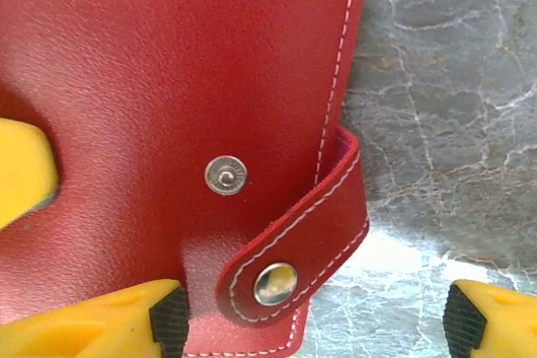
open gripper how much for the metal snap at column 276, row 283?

10 mm

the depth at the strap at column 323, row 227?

86 mm

